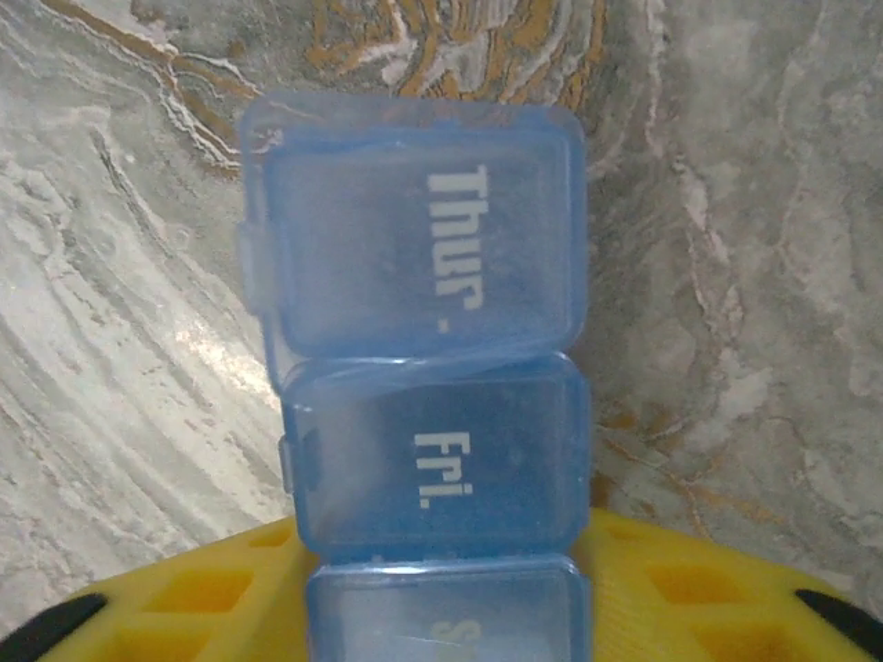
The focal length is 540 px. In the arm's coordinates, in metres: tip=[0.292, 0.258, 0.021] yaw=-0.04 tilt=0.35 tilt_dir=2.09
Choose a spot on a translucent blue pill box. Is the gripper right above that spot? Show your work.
Translucent blue pill box: at (504, 610)
Where the gripper would land: (449, 535)
Offset right in the picture ≈ 0.011 m
Offset up in the picture ≈ -0.001 m
Picture right, in the arm's axes = (cos(yaw), sin(yaw)) = (cos(-0.04), sin(-0.04)) = (0.999, -0.040)
Picture up, in the arm's axes = (-sin(yaw), cos(yaw)) = (0.040, 0.999)
Move = offset right × picture right + offset up × picture up = 0.011 × (0.999, -0.040) + (-0.001) × (0.040, 0.999) = (0.011, -0.001) m
New position = tip + move = (0.292, 0.258) + (0.011, -0.001) = (0.303, 0.257) m
Distance to move = √(0.011² + (-0.001)²) = 0.011 m
Lined up (within 0.02 m)? 0.011 < 0.02, so yes
